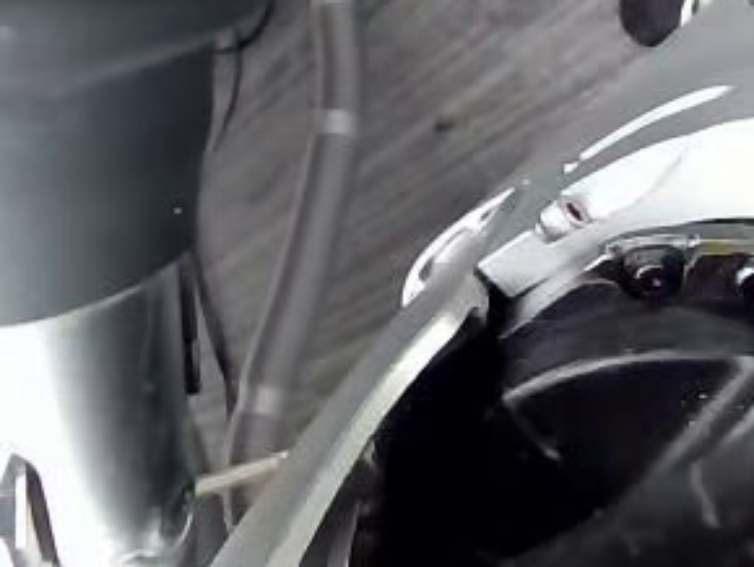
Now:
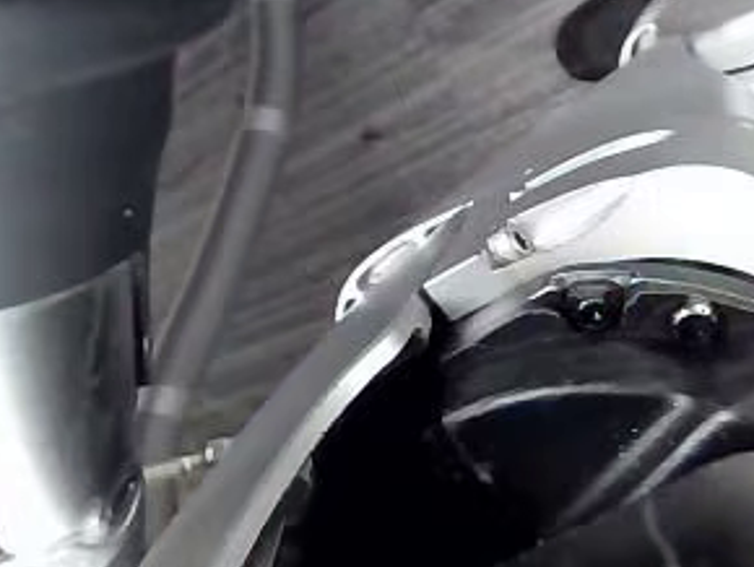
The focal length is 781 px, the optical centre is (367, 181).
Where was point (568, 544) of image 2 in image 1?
on the gripper
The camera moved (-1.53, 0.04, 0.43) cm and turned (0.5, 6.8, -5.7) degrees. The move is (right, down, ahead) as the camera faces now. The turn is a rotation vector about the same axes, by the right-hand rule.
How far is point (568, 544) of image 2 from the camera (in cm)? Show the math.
In image 1: it moves with the camera, so can't triangulate
Depth by eye: about 6.8 cm
